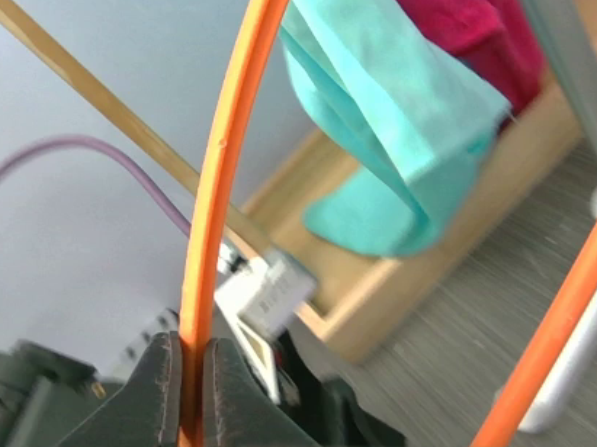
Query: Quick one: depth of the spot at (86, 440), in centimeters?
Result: Close to 7.9 cm.
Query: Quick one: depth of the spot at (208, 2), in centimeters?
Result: Close to 65.1 cm.
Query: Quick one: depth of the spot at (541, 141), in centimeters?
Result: Close to 56.0 cm.
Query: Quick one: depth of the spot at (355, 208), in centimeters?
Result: Close to 61.4 cm.
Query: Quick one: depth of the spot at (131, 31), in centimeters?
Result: Close to 62.6 cm.
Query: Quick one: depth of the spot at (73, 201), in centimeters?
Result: Close to 66.9 cm.
